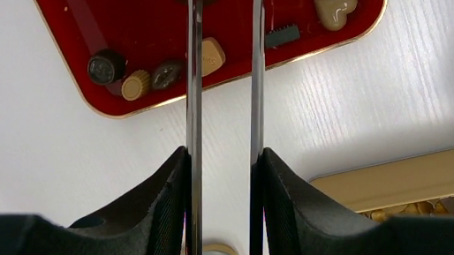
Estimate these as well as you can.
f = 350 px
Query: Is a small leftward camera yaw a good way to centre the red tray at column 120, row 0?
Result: Yes.
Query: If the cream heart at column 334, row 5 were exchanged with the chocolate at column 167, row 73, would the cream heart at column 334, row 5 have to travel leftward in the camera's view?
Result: Yes.
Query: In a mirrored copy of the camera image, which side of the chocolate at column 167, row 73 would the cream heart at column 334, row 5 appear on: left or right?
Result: Left.
